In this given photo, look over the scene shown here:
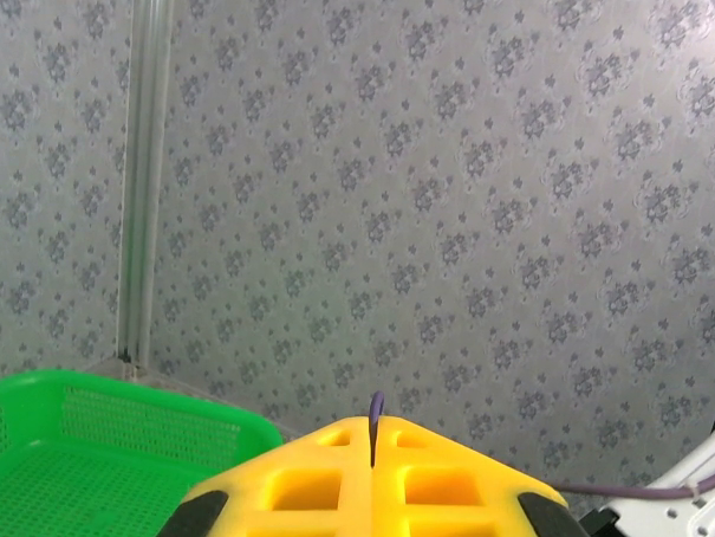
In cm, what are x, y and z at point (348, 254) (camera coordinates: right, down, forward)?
(-1.5, -2.1, 72.0)

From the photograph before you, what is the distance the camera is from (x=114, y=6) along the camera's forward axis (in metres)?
0.664

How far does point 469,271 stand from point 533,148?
186 mm

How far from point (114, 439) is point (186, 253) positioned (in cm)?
32.0

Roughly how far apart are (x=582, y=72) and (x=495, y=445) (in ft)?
1.774

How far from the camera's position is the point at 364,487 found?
0.211ft

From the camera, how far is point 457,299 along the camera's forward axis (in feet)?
2.235

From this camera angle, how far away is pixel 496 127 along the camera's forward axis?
60.6cm

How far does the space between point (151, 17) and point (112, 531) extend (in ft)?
2.314

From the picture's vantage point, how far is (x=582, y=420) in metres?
0.662

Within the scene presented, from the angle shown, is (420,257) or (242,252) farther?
(242,252)

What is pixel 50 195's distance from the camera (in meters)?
0.660

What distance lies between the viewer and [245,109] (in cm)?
71.6

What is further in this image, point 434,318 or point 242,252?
point 242,252

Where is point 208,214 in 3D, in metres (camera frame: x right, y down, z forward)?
(-0.251, -0.091, 0.785)

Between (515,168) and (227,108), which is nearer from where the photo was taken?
(515,168)

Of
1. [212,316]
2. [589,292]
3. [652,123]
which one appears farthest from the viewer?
[212,316]

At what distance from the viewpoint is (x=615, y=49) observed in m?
0.541

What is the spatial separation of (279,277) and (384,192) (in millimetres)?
230

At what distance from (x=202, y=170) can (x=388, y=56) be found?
0.352 m

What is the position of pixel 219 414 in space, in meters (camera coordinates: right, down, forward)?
(-0.185, 0.196, 0.622)

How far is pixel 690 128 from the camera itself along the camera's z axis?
537 mm

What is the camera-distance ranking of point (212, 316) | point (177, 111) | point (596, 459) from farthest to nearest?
point (212, 316) > point (177, 111) > point (596, 459)
